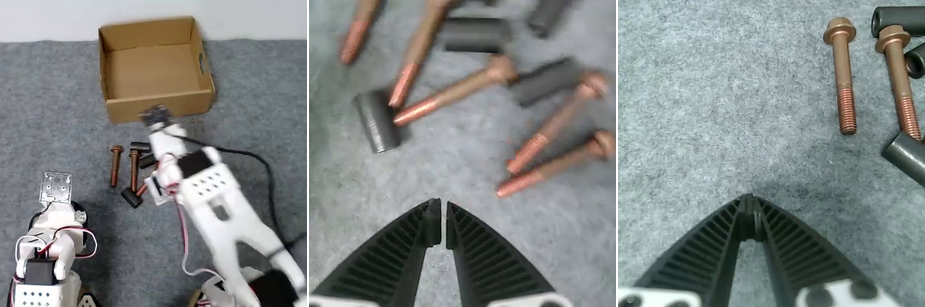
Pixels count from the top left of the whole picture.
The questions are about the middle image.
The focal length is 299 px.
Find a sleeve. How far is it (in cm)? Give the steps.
Position in the image: (377, 122)
Endpoints: (368, 91), (388, 149)
Size in the image = √((388 − 368)² + (149 − 91)²) = 61 px
Real size ≈ 3.4 cm
Distance = focal length × real size ÷ size in the image = 299 × 3.4 ÷ 61 = 16.7 cm
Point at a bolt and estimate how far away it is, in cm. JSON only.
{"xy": [451, 94], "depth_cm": 17.3}
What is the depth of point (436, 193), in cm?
19.5
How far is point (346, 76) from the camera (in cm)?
18.2
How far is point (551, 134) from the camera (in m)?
0.178
